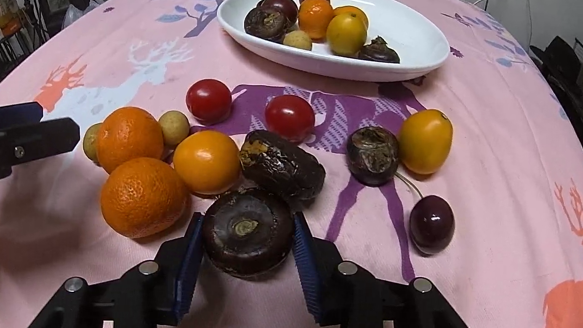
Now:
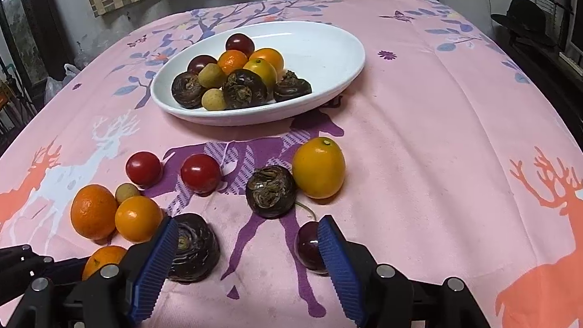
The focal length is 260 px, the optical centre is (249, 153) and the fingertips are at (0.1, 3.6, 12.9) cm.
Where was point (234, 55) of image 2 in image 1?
[321, 3]
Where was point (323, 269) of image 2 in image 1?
[434, 249]
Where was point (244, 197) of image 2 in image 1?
[340, 156]
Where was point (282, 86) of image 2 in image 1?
[372, 50]
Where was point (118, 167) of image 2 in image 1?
[165, 94]
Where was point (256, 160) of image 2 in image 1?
[349, 118]
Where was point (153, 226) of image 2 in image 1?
[231, 173]
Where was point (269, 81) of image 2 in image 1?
[362, 40]
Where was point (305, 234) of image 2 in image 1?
[426, 208]
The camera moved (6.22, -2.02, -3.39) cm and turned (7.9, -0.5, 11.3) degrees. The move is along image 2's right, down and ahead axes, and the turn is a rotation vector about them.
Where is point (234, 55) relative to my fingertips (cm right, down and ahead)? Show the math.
Same point in image 1: (321, 3)
Lens distortion: too large to triangulate
Depth ≈ 26.6 cm
Right of the camera ≈ -1.6 cm
Down from the camera ≈ -10.6 cm
From the fingertips = (right, down, depth) - fingertips = (-1.6, -10.6, 26.6) - (0.1, 3.6, 12.9) = (-1.7, -14.2, 13.7) cm
Is that point where the fingertips would close? no
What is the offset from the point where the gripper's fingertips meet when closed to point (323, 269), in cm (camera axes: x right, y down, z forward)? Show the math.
Same point in image 1: (434, 249)
Lens distortion: too large to triangulate
Depth ≈ 12.4 cm
Right of the camera ≈ 3.9 cm
Down from the camera ≈ 6.1 cm
From the fingertips = (right, down, depth) - fingertips = (3.9, 6.1, 12.4) - (0.1, 3.6, 12.9) = (3.8, 2.5, -0.5) cm
Is that point where the fingertips would close? no
